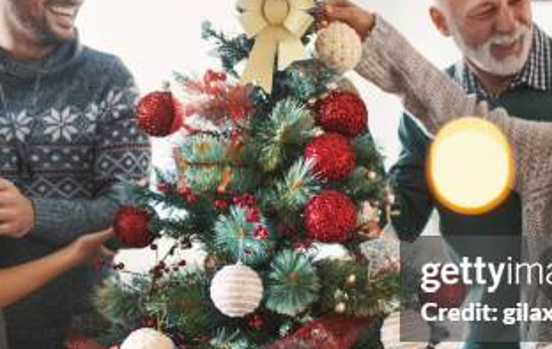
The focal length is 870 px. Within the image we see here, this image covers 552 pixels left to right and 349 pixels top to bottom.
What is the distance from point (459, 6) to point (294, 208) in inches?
25.7

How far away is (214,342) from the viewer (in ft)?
4.68

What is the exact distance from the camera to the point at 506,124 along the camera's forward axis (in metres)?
1.75

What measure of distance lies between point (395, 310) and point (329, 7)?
62cm

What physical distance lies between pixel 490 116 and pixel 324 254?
479mm

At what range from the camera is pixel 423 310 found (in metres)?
1.77

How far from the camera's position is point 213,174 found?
141cm

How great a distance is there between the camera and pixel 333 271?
141 cm

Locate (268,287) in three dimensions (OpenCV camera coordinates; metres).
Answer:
(-0.01, 0.18, 1.40)

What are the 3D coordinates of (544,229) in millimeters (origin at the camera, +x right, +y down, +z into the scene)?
(544, 111, 1749)

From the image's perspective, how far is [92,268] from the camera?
1945 mm

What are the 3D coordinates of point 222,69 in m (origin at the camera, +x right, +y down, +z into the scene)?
(-0.09, -0.18, 1.52)

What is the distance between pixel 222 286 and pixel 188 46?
72 centimetres

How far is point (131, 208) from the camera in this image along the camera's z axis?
5.07 feet

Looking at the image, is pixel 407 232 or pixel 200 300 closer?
pixel 200 300

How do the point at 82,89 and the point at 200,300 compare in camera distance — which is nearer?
the point at 200,300

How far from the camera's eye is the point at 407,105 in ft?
5.81

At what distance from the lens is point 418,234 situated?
5.99 ft

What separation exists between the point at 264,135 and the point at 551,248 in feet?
2.29

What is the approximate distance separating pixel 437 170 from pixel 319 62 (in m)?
0.46

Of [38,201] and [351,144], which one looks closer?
[351,144]
